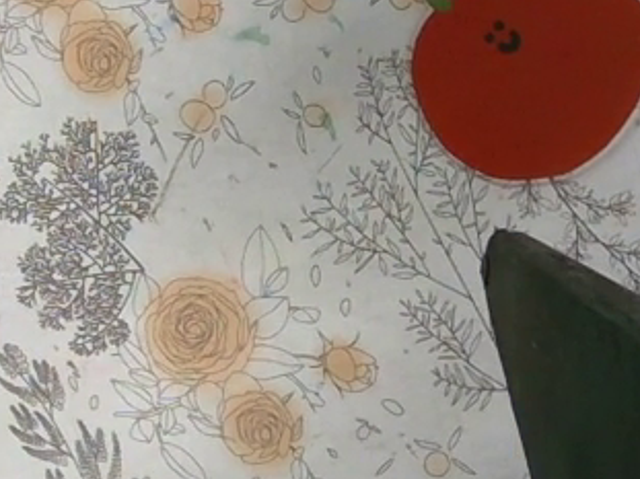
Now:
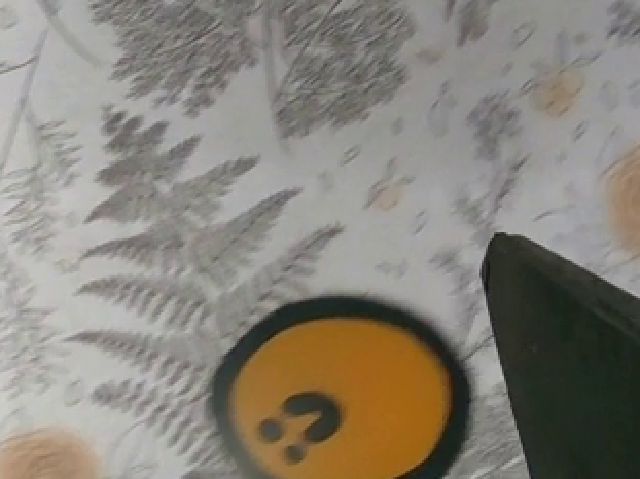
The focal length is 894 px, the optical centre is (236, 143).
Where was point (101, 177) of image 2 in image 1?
out of view
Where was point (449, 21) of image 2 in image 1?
out of view
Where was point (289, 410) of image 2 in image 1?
out of view
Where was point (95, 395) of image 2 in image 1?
out of view
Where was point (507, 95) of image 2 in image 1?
out of view
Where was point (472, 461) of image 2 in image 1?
out of view
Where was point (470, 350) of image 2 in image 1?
out of view
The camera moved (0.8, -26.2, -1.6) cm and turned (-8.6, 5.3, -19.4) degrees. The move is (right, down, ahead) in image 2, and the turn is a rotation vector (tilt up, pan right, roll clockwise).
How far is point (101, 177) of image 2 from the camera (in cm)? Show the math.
Same point in image 1: out of view, so can't triangulate
Depth by eye ≈ 30.3 cm
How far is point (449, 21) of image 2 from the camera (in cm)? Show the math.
Same point in image 1: out of view, so can't triangulate
Depth by eye ≈ 29.5 cm
